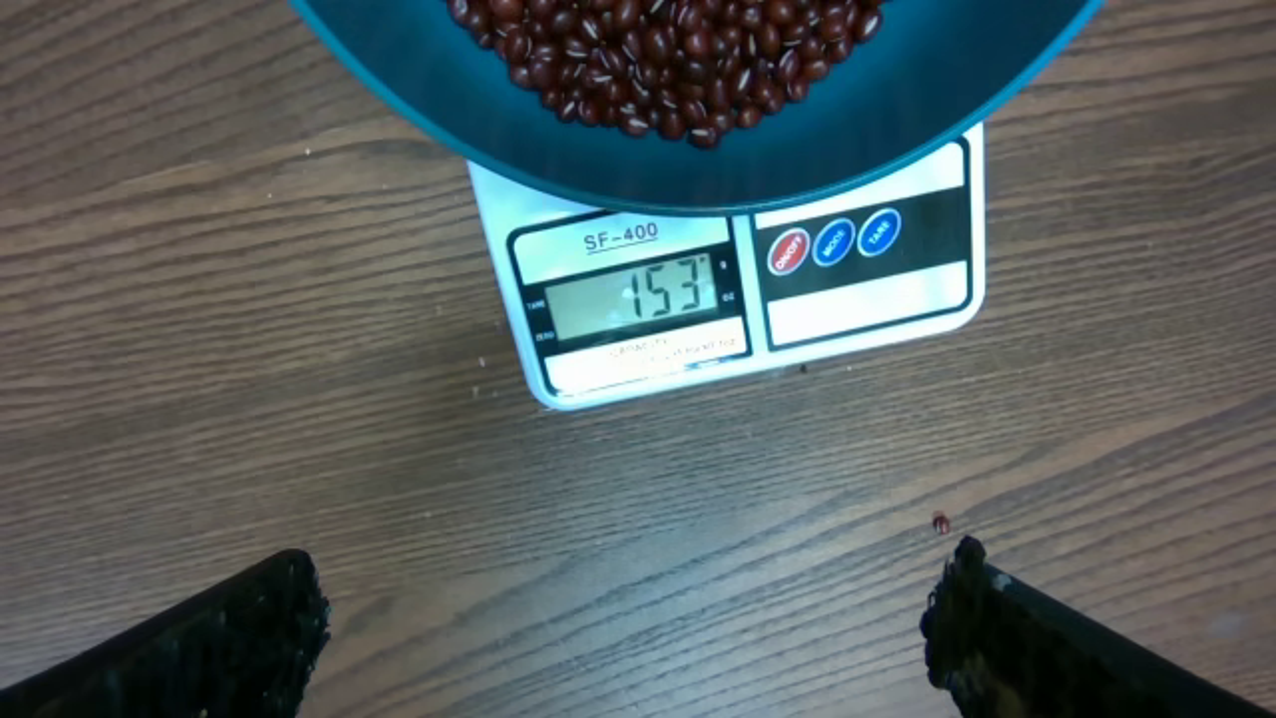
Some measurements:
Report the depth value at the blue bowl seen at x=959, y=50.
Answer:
13.6 cm.
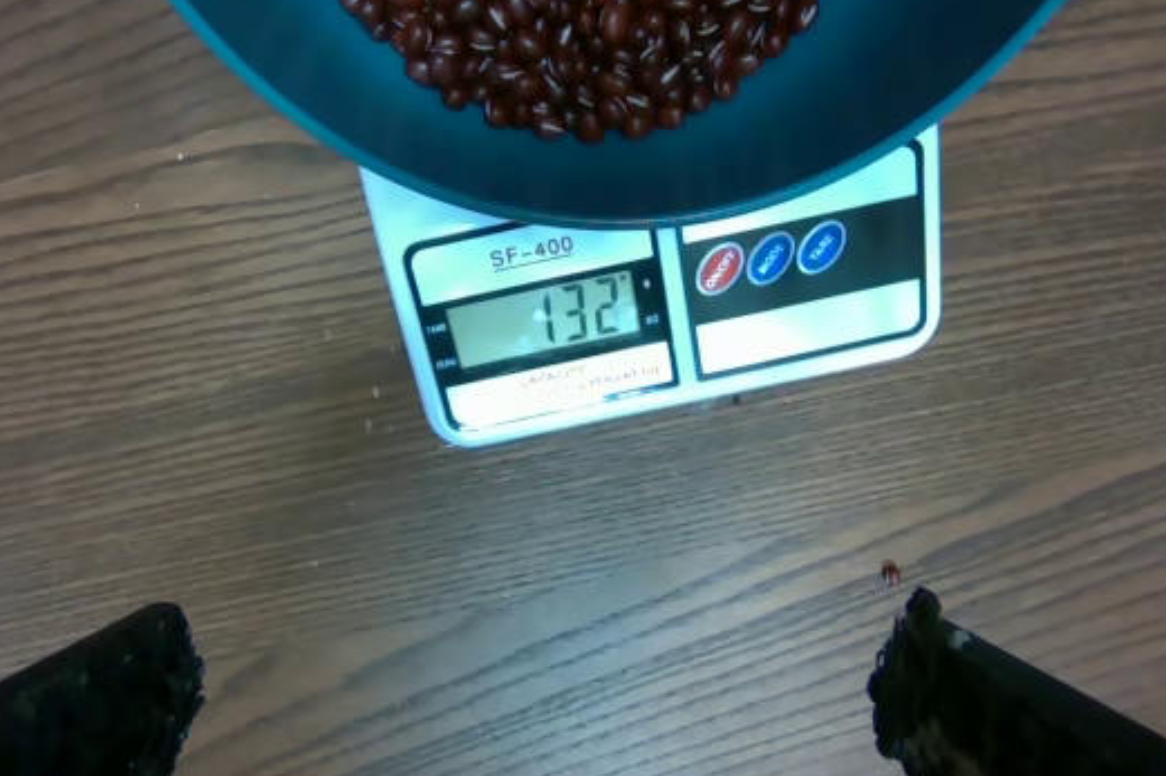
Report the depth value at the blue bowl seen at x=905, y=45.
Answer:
13.8 cm.
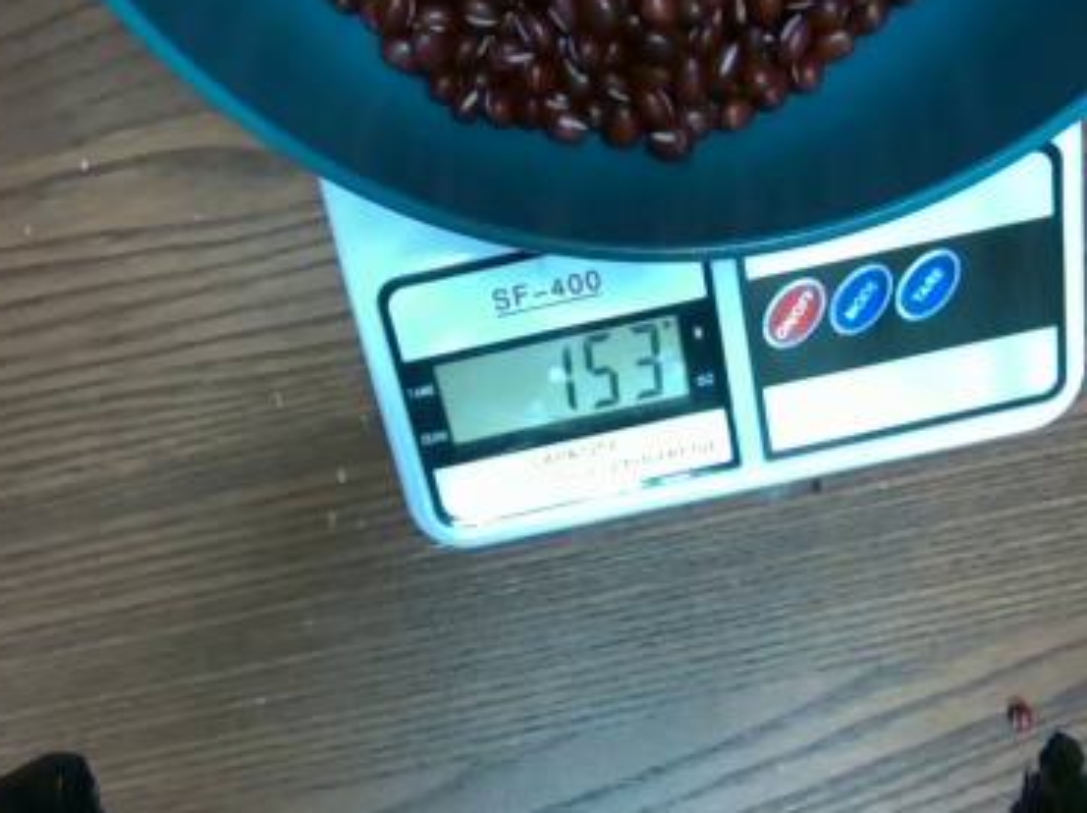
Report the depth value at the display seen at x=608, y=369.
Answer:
20.5 cm.
